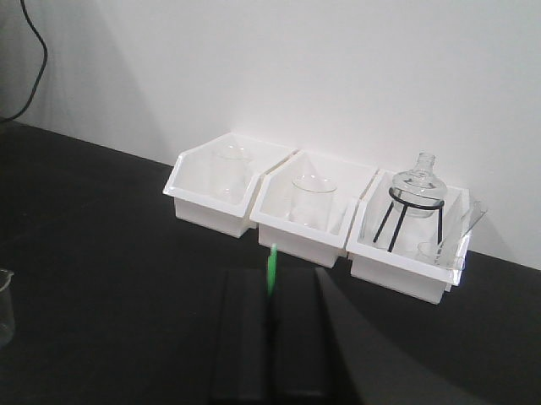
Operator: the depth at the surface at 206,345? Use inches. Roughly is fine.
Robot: 3 inches
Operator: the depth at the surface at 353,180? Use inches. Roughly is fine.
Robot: 31 inches
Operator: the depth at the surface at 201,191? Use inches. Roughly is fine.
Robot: 30 inches
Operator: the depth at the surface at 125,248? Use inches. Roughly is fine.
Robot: 25 inches
